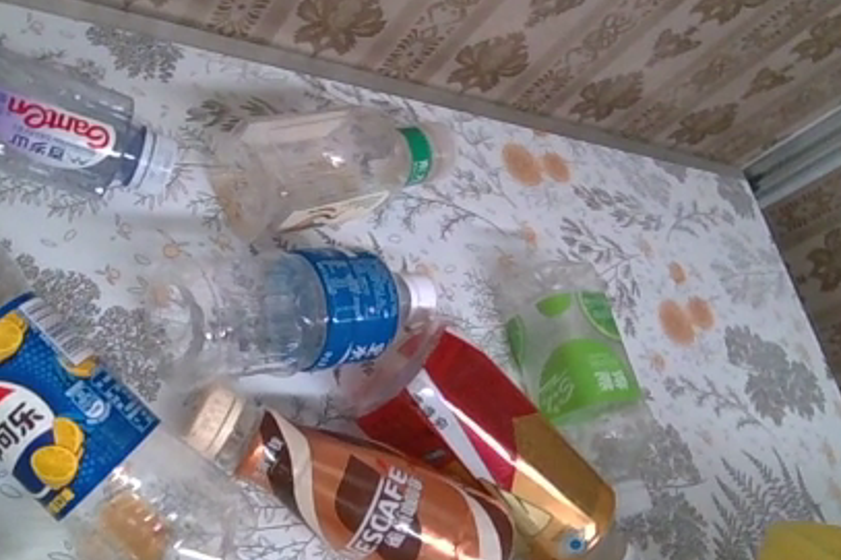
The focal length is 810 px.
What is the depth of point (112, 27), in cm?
48.6
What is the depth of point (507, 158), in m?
0.634
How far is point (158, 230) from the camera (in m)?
0.439
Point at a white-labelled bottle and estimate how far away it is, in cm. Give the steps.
Position in the image: (292, 170)
Edges: (323, 112), (343, 220)
Apparent size = sqrt((343 - 323)^2 + (220 - 112)^2) = 110 px
Real size: about 6.3 cm
Depth = focal length * real size / apparent size = 810 * 6.3 / 110 = 46.4 cm
